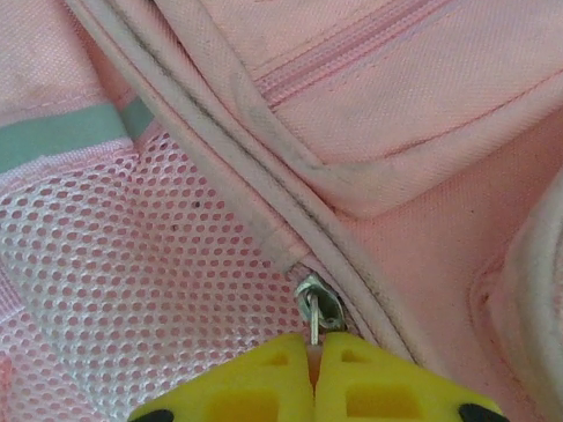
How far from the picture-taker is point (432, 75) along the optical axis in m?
0.097

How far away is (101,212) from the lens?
105 mm

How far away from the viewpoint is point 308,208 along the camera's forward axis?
0.314ft

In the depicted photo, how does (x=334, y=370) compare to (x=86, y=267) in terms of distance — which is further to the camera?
(x=86, y=267)

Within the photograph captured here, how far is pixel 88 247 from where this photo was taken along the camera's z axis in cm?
10.3

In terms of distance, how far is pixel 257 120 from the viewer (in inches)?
3.87

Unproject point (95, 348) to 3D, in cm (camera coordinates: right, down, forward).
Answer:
(-4.1, 3.0, 10.3)

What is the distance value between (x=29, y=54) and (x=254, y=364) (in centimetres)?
8.6

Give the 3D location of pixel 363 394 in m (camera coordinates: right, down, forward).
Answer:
(0.013, 0.029, 0.071)

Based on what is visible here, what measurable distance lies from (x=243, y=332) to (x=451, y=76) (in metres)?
0.075

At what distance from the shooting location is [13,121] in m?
0.105

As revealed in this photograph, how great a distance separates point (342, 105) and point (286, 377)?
5.7cm

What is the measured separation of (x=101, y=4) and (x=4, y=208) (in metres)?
0.050

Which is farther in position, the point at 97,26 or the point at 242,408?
the point at 97,26

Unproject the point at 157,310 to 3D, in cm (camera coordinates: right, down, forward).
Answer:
(-2.8, 2.2, 10.4)

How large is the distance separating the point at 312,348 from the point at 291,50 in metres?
0.063

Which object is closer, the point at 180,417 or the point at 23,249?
the point at 180,417

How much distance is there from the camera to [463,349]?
101 millimetres

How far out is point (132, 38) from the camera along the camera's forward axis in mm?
98

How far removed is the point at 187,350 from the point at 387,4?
9.1 cm

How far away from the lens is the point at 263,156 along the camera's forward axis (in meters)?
0.097
